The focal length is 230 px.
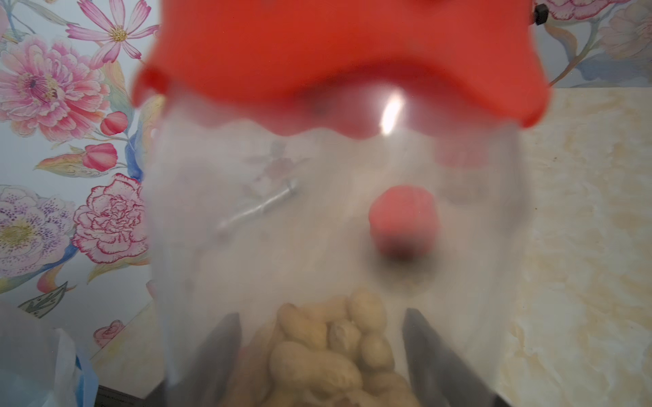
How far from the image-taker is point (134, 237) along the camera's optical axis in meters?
0.41

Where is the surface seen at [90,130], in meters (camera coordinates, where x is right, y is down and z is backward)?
(-0.347, -0.095, -0.340)

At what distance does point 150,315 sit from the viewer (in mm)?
431

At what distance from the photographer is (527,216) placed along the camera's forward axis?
1.013 ft

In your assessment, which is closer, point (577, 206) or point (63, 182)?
point (577, 206)

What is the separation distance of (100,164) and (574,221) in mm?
672

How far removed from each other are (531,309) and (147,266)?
59.3cm

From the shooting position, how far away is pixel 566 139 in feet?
1.20

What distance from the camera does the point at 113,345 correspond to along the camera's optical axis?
414mm

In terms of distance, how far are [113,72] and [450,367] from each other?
0.50 metres

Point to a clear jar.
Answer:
[318,211]

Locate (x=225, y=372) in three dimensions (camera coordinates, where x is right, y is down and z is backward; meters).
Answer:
(-0.036, 0.060, -0.083)

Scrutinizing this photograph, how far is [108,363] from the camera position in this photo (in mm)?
392

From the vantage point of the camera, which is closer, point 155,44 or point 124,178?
point 155,44

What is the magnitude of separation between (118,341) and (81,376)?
0.924ft

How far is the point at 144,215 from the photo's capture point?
1.355ft

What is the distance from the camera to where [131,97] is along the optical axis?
1.183 feet

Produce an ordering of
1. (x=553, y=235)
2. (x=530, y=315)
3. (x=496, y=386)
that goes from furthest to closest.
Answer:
(x=553, y=235), (x=530, y=315), (x=496, y=386)
